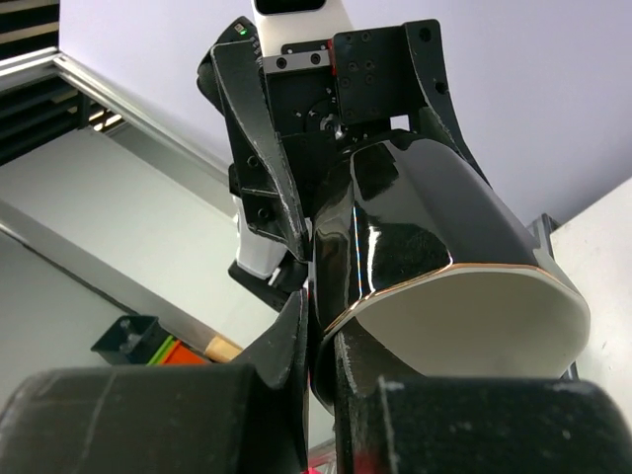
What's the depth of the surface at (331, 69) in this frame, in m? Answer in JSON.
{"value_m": 0.219}
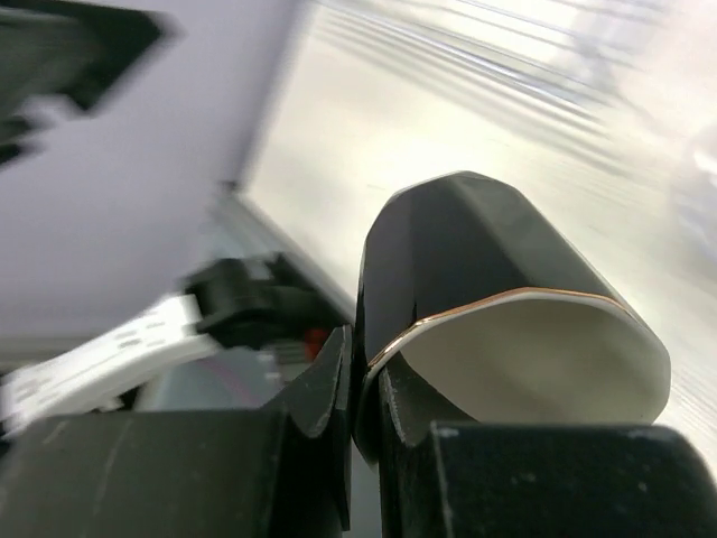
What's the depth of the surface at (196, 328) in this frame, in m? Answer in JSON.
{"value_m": 0.405}
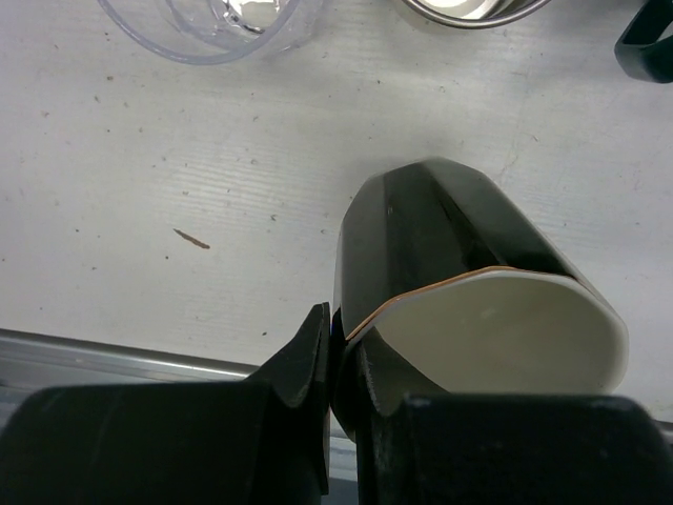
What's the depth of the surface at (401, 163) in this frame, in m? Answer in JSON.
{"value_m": 0.236}
